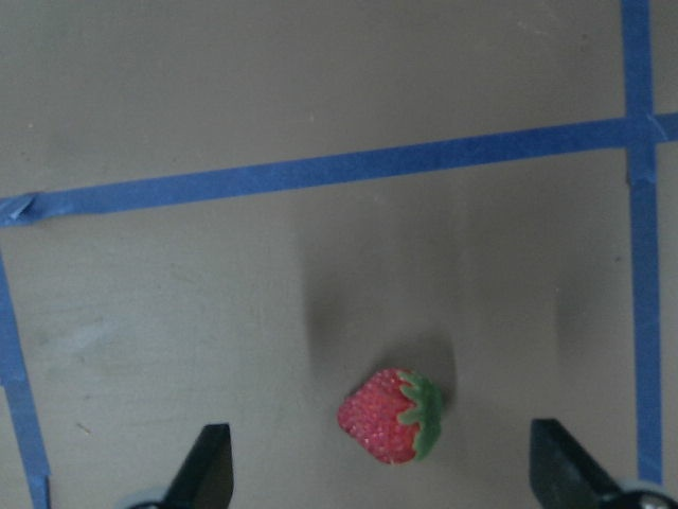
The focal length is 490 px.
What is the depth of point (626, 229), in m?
0.179
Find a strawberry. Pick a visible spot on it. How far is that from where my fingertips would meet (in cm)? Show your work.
Where the fingertips would meet: pixel (377, 433), depth ~ 16.0 cm
Strawberry: pixel (392, 416), depth ~ 16.2 cm
Forward = object depth - fingertip depth = 16.2 - 16.0 = 0.2 cm
Right of the fingertips ~ 0.5 cm
Down from the fingertips ~ -0.5 cm
Total distance = sqrt(forward**2 + right**2 + down**2) = sqrt(0.2**2 + 0.5**2 + (-0.5)**2) = 0.7 cm
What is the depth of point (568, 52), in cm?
17.0
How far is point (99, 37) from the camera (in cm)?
16.7
